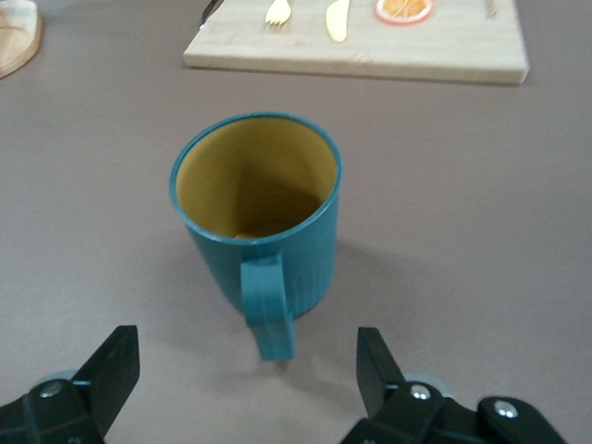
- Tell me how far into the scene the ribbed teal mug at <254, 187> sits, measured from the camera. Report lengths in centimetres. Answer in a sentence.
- In camera coordinates, the ribbed teal mug at <254, 187> has a depth of 25.3 centimetres.
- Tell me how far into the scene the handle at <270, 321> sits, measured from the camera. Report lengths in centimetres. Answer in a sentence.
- In camera coordinates, the handle at <270, 321> has a depth of 16.7 centimetres.
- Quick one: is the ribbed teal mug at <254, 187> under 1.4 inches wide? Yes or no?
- No
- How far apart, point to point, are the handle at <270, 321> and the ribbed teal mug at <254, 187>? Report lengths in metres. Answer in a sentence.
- The 3D distance between the handle at <270, 321> and the ribbed teal mug at <254, 187> comes to 0.105 metres.
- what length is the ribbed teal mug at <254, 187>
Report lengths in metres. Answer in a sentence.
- A ruler laid along the ribbed teal mug at <254, 187> would read about 0.116 metres.
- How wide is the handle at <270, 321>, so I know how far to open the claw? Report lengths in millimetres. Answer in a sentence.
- The handle at <270, 321> has a width of 17 millimetres.
